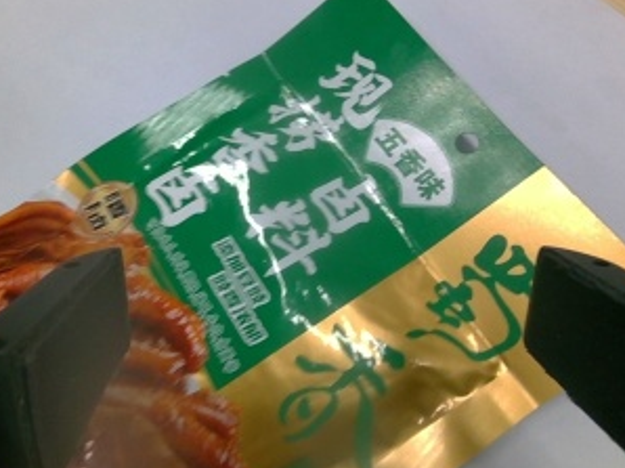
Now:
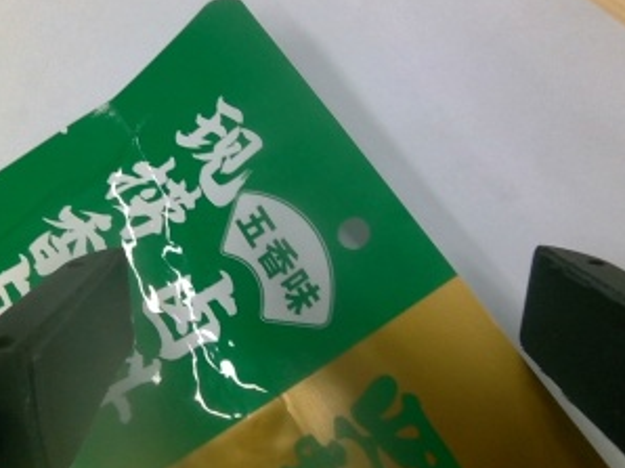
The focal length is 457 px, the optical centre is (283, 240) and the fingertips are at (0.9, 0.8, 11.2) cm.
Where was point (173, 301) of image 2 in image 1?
[331, 194]
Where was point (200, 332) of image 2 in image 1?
[355, 215]
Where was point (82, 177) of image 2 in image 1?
[247, 108]
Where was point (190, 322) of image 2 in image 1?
[347, 209]
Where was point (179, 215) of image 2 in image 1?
[327, 135]
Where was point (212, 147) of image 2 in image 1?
[351, 88]
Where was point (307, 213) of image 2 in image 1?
[430, 131]
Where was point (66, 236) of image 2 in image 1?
[242, 148]
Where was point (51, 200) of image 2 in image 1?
[223, 124]
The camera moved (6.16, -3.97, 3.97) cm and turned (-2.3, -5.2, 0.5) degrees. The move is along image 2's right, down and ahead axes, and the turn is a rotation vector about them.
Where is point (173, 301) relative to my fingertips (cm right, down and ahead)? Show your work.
Same point in image 1: (331, 194)
Lens distortion: small
Corrected for the turn = (331, 194) rotated by (2.3, 5.2, -0.5) degrees = (373, 174)
Disparity in x = 373 - 173 = 200 px
Pixels from centre = 373 - 283 = 90 px
Depth = (focal length * move right - pixels from centre * move ahead) / disparity = (457 * 6.16 - 90 * 3.97) / 200 = (2815.12 - 357.3) / 200 = 2457.82 / 200 = 12.3 cm
Right of the camera = (x - centre x) * depth / focal length = (173 - 283) * 12.3 / 457 = -3.0 cm
Down from the camera = (y - centre y) * depth / focal length = (301 - 240) * 12.3 / 457 = 1.6 cm
Offset = (right, down, depth) - fingertips = (-3.0, 1.6, 12.3) - (0.9, 0.8, 11.2) = (-3.9, 0.8, 1.1) cm
If I closed now, would that point be between the fingertips? maybe
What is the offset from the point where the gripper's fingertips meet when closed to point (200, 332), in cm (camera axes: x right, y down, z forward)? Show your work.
Same point in image 1: (355, 215)
Lens distortion: small
Corrected for the turn = (355, 215) rotated by (2.3, 5.2, -0.5) degrees = (398, 195)
Disparity in x = 398 - 200 = 198 px
Pixels from centre = 398 - 283 = 115 px
Depth = (focal length * move right - pixels from centre * move ahead) / disparity = (457 * 6.16 - 115 * 3.97) / 198 = (2815.12 - 456.55) / 198 = 2358.57 / 198 = 11.9 cm
Right of the camera = (x - centre x) * depth / focal length = (200 - 283) * 11.9 / 457 = -2.2 cm
Down from the camera = (y - centre y) * depth / focal length = (332 - 240) * 11.9 / 457 = 2.4 cm
Offset = (right, down, depth) - fingertips = (-2.2, 2.4, 11.9) - (0.9, 0.8, 11.2) = (-3.1, 1.6, 0.7) cm
If I closed now, would that point be between the fingertips? maybe
